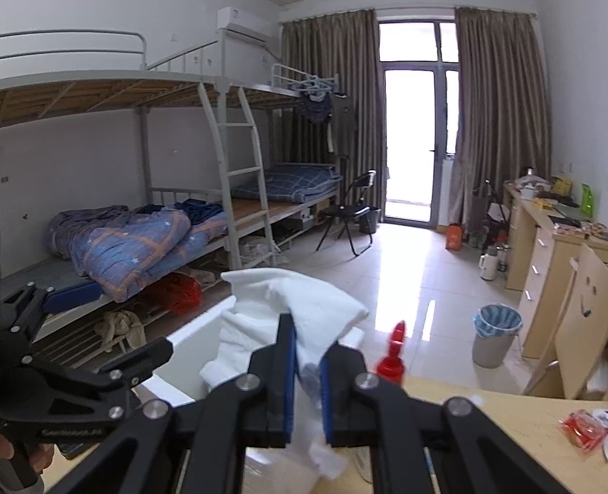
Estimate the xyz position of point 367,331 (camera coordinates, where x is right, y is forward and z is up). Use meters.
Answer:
(0.375, 1.706, -0.496)

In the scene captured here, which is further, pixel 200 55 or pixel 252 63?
pixel 252 63

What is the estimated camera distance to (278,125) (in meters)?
3.825

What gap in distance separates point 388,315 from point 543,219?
114.5cm

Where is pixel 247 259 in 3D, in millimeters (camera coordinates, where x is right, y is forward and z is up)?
(-417, 2213, -95)

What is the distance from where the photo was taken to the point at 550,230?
44.83 inches

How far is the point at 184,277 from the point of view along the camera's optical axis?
1.826 metres

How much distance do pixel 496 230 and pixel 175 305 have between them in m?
2.697

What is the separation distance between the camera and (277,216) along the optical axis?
248.8cm

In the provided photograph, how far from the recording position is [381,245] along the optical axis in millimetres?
2991

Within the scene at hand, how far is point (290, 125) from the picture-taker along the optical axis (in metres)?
3.760

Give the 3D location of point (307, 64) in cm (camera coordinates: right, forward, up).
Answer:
(4.5, 334.9, 232.1)

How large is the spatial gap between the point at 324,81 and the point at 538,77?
2377 mm

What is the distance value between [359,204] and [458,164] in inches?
49.63

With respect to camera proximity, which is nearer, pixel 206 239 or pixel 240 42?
pixel 206 239

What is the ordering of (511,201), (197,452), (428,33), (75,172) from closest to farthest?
(197,452) < (75,172) < (511,201) < (428,33)

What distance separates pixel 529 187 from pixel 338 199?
222.3 centimetres

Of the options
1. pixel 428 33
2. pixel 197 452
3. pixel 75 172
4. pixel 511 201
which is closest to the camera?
pixel 197 452

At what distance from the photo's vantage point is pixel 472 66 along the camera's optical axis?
96.94 inches

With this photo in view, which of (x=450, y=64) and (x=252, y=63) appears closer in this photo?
(x=450, y=64)

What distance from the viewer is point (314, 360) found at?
0.319 ft

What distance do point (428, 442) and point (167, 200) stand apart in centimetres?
266.5

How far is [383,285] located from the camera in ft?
7.297
